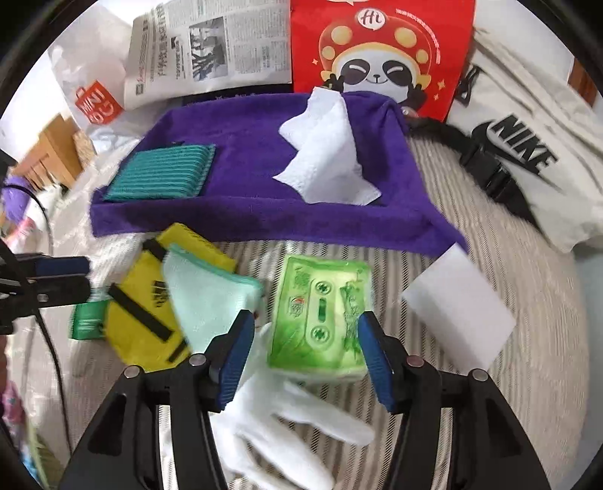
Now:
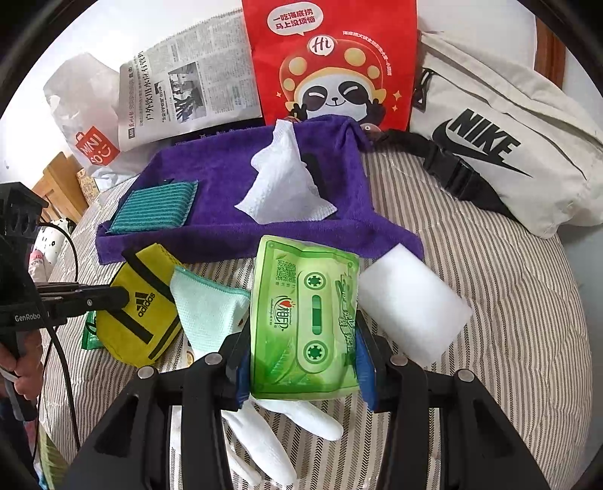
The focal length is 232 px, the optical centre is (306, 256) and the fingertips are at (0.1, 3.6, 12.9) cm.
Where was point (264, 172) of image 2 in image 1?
[310, 143]
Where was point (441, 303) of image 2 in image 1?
[492, 309]
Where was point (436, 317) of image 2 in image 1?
[487, 324]
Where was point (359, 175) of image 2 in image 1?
[410, 161]
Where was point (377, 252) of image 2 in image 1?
[424, 248]
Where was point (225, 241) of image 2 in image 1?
[256, 218]
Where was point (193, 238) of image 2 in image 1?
[213, 210]
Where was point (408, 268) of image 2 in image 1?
[465, 269]
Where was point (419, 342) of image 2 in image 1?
[471, 350]
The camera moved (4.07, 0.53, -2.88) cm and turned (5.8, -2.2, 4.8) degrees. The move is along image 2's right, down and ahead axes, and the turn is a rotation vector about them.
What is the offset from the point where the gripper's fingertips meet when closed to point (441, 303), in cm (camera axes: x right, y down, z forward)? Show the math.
In image 1: (492, 309)
Lens distortion: too large to triangulate
Estimated depth: about 13.5 cm
Right of the camera: about 9.1 cm
Down from the camera: about 3.2 cm
Offset = (right, down, depth) - fingertips = (9.1, 3.2, 13.5) - (0.1, 3.6, 12.9) = (9.0, -0.4, 0.6) cm
Is that point where the fingertips would close? no
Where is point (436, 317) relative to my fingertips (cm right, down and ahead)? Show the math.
In image 1: (487, 324)
Lens distortion: too large to triangulate
Estimated depth: about 13.1 cm
Right of the camera: about 8.5 cm
Down from the camera: about 4.0 cm
Offset = (right, down, depth) - fingertips = (8.5, 4.0, 13.1) - (0.1, 3.6, 12.9) = (8.4, 0.4, 0.2) cm
Is that point where the fingertips would close? no
